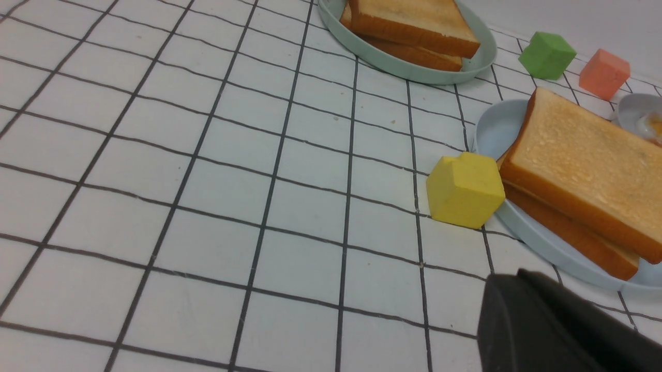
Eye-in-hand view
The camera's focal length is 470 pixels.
If I'm looking through this camera, how far away is the spot at [374, 113] in centimetres? Leave out the unit.
37.0
Please compute the straight-line distance between the spot at [242, 327] and the spot at [286, 99]. (in centimetres) Leave out the unit.
18.9
Work out how far the spot at [35, 315] is from the camera's viewpoint. (in centimetres) Leave out the unit.
18.6
How far does the spot at [120, 92] sit from the spot at [374, 113] in centimetres? Leave out the unit.
18.2
Say the depth of the spot at [286, 99]. (in centimetres) Leave out the unit.
34.7
What's the camera's distance to the spot at [212, 215] in centimetres? Leave out the unit.
25.0
Where along the depth axis is the spot at [242, 327], counting from the camera in centimetres? Leave out the unit.
21.0
